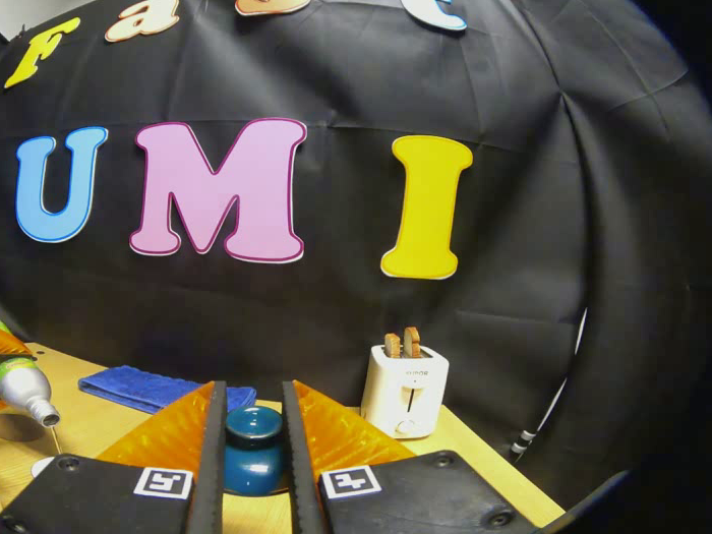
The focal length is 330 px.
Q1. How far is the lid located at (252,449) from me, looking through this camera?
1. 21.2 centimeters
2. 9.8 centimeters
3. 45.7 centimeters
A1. 2

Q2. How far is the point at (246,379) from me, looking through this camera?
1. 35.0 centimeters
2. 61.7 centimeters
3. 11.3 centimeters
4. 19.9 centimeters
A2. 2

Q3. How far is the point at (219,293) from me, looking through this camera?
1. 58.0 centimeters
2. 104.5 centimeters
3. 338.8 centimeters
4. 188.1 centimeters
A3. 1

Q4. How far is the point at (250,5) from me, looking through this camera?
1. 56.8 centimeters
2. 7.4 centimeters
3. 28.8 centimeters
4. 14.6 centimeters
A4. 1

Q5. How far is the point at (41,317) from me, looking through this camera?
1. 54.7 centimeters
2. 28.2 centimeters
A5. 1

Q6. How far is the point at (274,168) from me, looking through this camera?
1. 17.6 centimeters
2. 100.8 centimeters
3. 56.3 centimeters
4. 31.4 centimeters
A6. 3

